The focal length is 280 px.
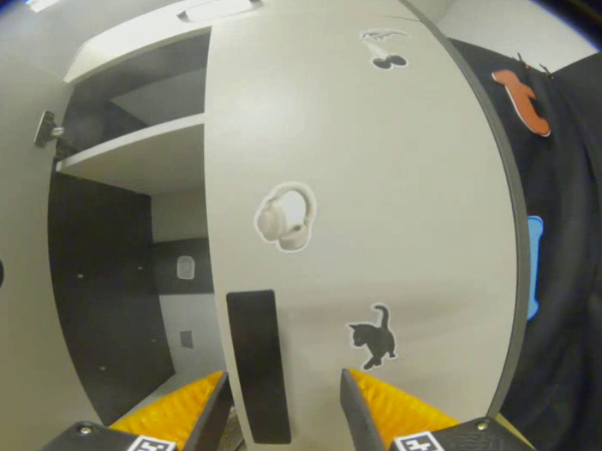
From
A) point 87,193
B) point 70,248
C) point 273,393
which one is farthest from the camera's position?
point 87,193

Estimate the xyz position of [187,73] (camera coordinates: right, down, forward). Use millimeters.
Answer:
(-167, -277, 341)

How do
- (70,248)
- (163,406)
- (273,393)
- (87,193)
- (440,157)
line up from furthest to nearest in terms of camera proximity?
(87,193)
(70,248)
(440,157)
(273,393)
(163,406)

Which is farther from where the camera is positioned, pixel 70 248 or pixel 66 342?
pixel 70 248

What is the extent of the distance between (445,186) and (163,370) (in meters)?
0.584

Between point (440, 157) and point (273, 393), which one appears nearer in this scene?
point (273, 393)

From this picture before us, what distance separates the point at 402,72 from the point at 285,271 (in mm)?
227

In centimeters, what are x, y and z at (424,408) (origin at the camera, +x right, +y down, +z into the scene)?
(5.5, 8.5, 8.4)

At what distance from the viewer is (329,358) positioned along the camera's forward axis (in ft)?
0.592

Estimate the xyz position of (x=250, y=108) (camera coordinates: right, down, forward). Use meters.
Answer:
(-0.039, -0.110, 0.204)

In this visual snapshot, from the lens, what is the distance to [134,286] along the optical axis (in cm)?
41.2

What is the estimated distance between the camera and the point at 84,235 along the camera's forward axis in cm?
30.3

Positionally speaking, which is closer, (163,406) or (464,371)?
(163,406)

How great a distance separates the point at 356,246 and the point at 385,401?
11.8 centimetres

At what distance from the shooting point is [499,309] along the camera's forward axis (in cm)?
17.8

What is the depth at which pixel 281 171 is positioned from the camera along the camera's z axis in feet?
0.648

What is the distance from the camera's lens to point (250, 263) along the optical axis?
19.1 cm

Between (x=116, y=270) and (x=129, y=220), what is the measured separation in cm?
11.2

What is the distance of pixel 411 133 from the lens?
198 millimetres

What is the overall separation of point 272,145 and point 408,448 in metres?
0.214

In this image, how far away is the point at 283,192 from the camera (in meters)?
0.196

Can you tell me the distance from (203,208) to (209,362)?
377 mm

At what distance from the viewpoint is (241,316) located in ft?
0.531
